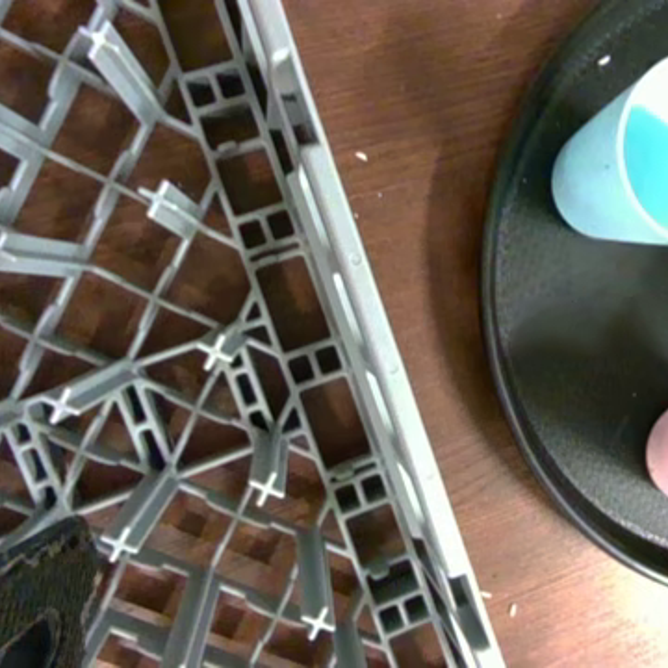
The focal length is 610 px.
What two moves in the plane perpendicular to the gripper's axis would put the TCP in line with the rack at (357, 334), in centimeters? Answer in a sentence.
The alignment correction needed for the rack at (357, 334) in the end effector's frame is 1.4 centimeters to the left and 2.7 centimeters down.
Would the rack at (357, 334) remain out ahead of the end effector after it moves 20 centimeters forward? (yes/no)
no
